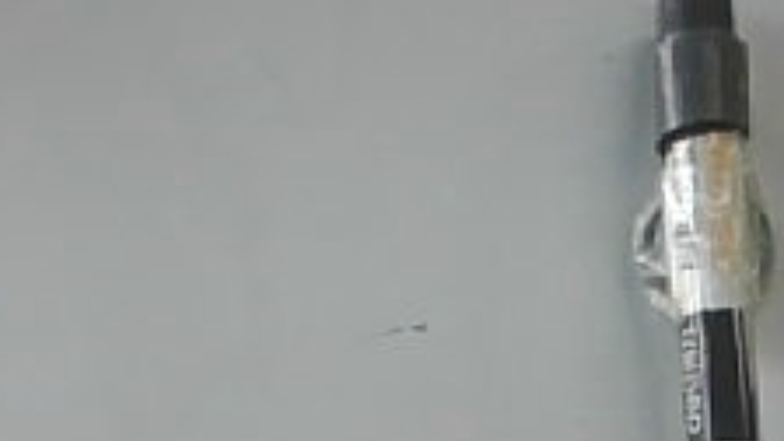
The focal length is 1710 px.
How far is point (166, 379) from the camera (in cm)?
37.7
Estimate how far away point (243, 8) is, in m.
0.389
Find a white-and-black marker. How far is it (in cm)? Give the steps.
Pixel: (705, 239)
Opposite edges: (645, 278), (768, 278)
Size in pixels = 768 - 645 = 123 px
Real size ≈ 2.6 cm
Depth = focal length * real size / size in pixels = 1710 * 2.6 / 123 = 36.1 cm
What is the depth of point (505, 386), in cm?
37.3
